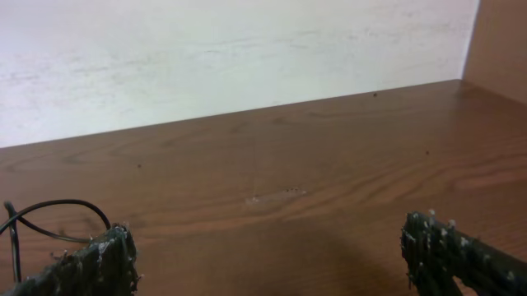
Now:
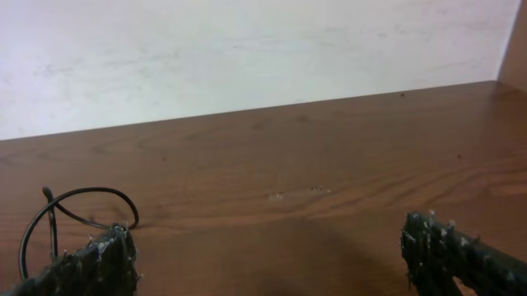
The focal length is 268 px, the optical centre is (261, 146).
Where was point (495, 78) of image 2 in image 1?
[459, 77]
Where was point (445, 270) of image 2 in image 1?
on the gripper
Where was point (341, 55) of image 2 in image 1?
[314, 57]
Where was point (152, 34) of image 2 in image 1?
[123, 39]
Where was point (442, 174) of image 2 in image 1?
[412, 171]
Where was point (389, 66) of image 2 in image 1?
[361, 67]
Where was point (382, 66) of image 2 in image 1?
[354, 67]
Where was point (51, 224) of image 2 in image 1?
[13, 240]
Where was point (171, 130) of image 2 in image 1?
[147, 136]
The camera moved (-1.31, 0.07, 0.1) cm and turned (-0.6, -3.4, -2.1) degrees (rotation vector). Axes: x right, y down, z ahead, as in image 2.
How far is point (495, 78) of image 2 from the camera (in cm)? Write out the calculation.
Match in image 1: (459, 77)
Lens distortion: small
Without the rotation = (459, 77) rotated by (0.6, 3.4, 2.1) degrees = (488, 79)
Parallax in x = 488 - 495 = -7 px, too small to triangulate
Depth: about 60.4 cm
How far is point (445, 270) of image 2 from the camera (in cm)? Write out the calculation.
Match in image 1: it moves with the camera, so can't triangulate
Depth: about 7.4 cm
